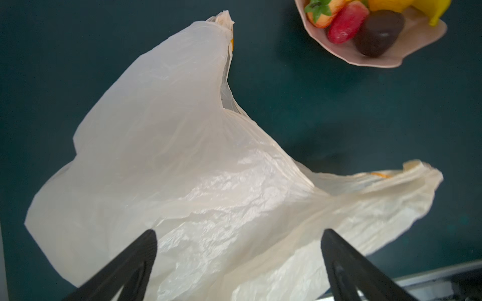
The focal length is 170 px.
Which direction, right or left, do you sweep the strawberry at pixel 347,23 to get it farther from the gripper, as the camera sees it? right
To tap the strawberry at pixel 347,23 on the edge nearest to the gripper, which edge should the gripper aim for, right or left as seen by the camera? left
